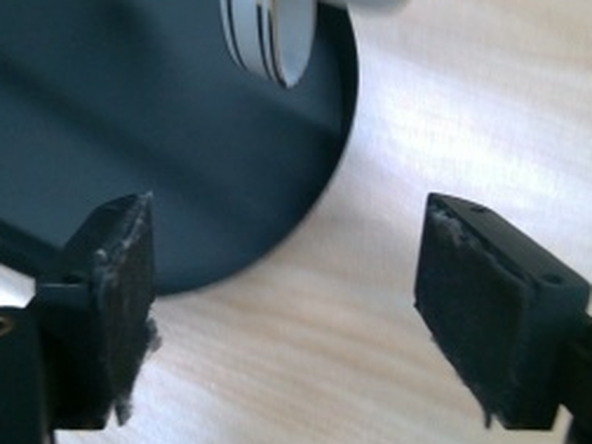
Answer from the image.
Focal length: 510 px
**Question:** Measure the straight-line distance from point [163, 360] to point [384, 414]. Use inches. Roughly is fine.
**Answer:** The distance is about 3 inches.

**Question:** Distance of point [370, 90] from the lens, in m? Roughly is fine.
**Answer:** Maybe 0.20 metres.

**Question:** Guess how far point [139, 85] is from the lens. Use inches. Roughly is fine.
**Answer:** Around 8 inches.

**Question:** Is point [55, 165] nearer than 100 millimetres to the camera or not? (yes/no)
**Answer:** No.

